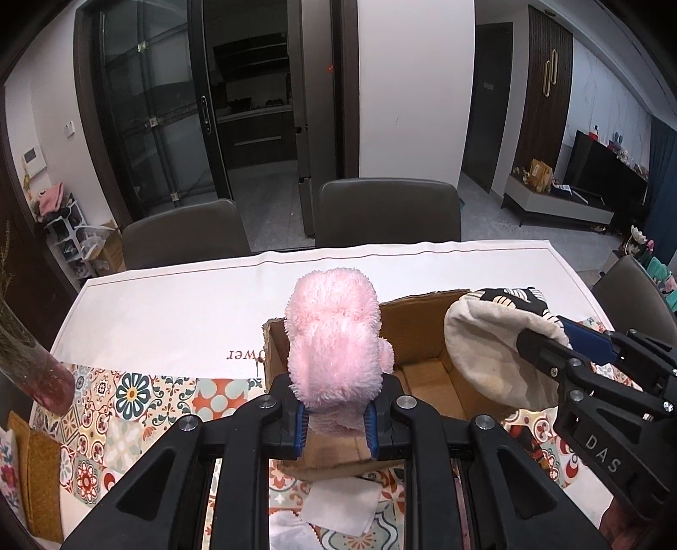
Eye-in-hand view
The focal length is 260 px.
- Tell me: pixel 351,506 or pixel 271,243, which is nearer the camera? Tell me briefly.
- Pixel 351,506 is closest.
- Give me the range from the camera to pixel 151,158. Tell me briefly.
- Approximately 44.0 inches.
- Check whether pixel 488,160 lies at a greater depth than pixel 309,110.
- yes
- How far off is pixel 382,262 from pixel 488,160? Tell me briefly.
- About 112.7 inches.
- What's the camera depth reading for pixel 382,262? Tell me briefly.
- 21.3 inches, roughly.
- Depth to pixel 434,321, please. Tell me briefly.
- Somewhere near 11.8 inches.
